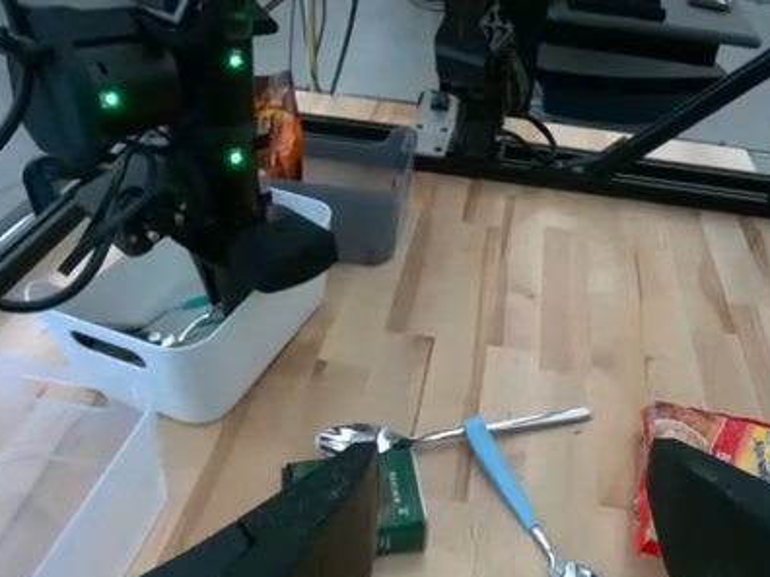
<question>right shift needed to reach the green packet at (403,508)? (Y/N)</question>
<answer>N</answer>
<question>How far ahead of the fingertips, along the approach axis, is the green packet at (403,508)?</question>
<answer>Roughly 0.222 m.</answer>
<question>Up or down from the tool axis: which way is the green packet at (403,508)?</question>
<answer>Down.</answer>
